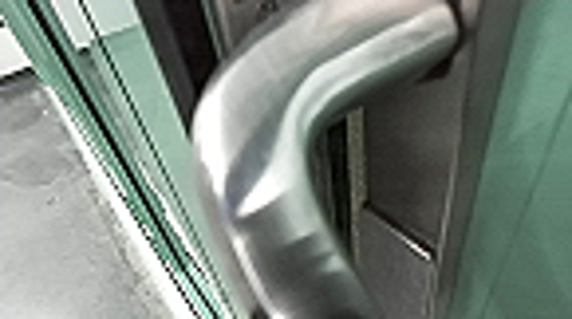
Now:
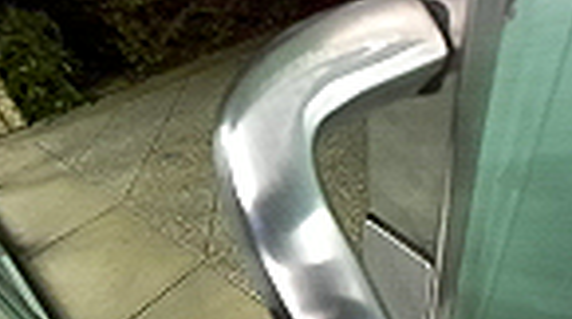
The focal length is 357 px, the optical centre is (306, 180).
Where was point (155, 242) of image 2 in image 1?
hidden
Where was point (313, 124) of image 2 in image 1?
moved
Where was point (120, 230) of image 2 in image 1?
hidden
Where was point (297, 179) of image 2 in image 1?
moved
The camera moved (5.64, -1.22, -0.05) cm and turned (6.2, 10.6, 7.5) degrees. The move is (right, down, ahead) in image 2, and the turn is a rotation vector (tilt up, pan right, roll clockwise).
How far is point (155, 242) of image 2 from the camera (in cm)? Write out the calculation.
Match in image 1: hidden, so can't triangulate
Depth by eye ≈ 137.5 cm
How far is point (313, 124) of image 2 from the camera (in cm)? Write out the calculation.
Match in image 1: it moved, so can't triangulate
Depth by eye ≈ 11.3 cm
